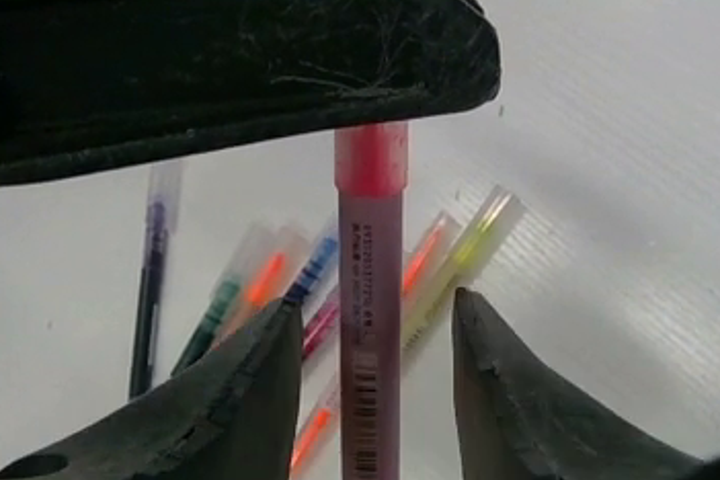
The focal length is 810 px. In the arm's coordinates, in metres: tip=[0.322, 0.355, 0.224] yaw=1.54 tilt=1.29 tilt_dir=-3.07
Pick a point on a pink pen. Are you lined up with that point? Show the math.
Pink pen: pixel (370, 152)
Spot straight below the gripper: (375, 313)
Error right in the picture ≈ 0.008 m
Error up in the picture ≈ 0.021 m
Picture right, in the arm's axes = (cos(yaw), sin(yaw)) = (cos(1.54), sin(1.54)) = (0.031, 1.000)
Picture up, in the arm's axes = (-sin(yaw), cos(yaw)) = (-1.000, 0.031)
Move = error right · picture right + error up · picture up = 0.008 · (0.031, 1.000) + 0.021 · (-1.000, 0.031) = (-0.021, 0.009) m
New position = tip + move = (0.322, 0.355) + (-0.021, 0.009) = (0.301, 0.364) m
Length of the move = √((-0.021)² + 0.009²) = 0.023 m
Lined up (within 0.02 m)? 0.023 ≥ 0.02, so no
